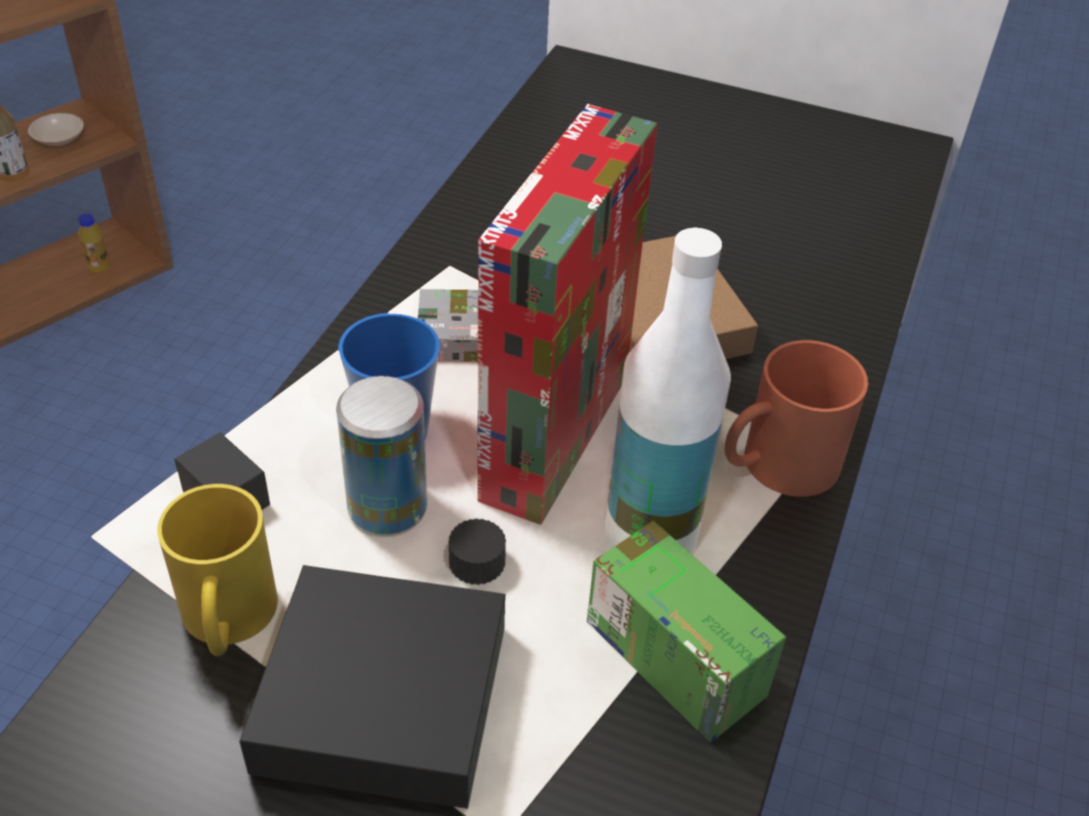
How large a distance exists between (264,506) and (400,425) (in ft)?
0.551

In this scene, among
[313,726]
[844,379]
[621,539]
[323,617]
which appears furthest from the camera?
[844,379]

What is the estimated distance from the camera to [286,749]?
802 mm

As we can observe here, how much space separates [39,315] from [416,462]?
70.12 inches

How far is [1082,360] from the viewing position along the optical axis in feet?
8.248

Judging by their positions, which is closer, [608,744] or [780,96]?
[608,744]

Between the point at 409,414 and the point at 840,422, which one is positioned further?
the point at 840,422

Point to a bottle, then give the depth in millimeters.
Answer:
(671, 406), 840 millimeters

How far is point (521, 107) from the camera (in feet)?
4.780

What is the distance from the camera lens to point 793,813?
178.0 centimetres

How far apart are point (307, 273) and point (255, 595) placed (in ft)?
5.894

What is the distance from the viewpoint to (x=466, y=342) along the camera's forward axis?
1.119m

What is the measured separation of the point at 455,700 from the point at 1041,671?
145.0 cm

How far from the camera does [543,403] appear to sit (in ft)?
2.967

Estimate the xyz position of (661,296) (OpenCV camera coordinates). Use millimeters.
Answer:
(111, -107, 1160)

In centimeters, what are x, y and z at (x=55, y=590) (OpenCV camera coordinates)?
(-80.3, 30.0, 200.4)

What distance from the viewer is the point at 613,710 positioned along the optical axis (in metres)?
0.884

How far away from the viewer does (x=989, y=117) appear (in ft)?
10.414
